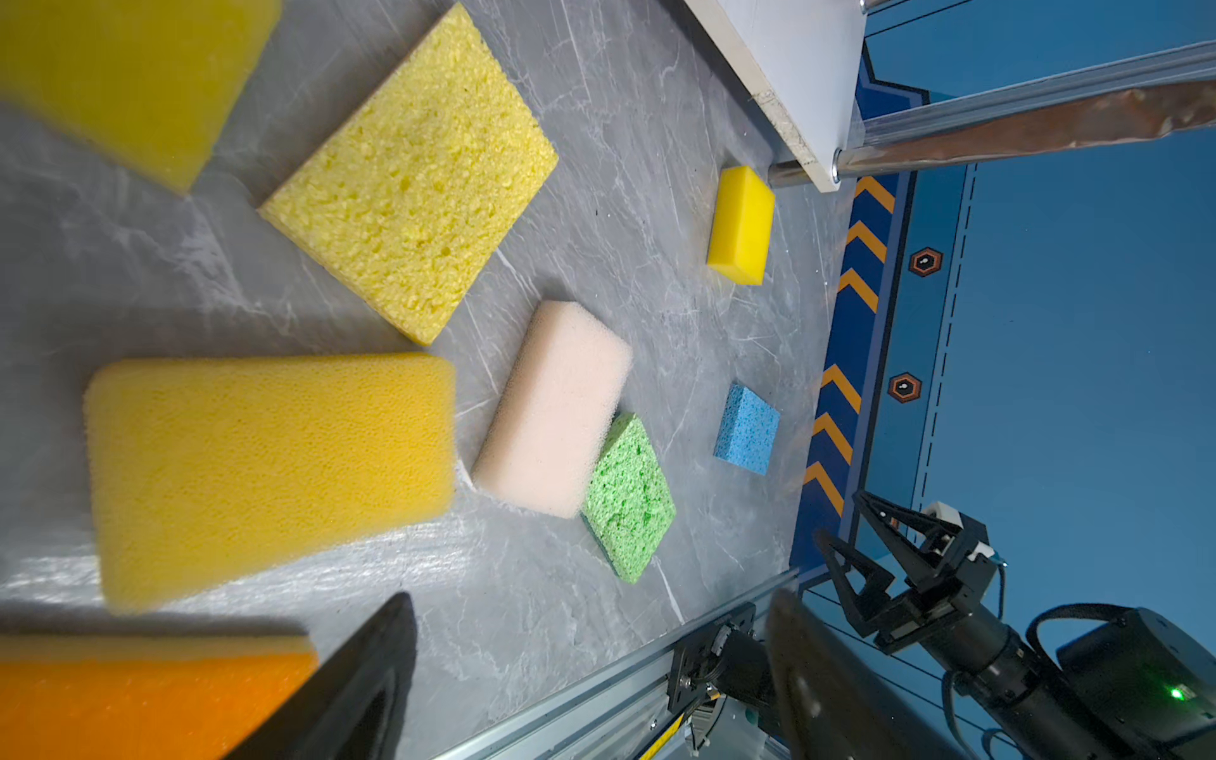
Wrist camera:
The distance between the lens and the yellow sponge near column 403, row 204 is 18.0 centimetres.
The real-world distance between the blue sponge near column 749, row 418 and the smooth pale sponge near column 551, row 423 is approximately 30.2 centimetres.
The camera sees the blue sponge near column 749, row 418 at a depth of 47.2 centimetres.
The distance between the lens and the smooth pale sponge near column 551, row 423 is 24.5 centimetres.
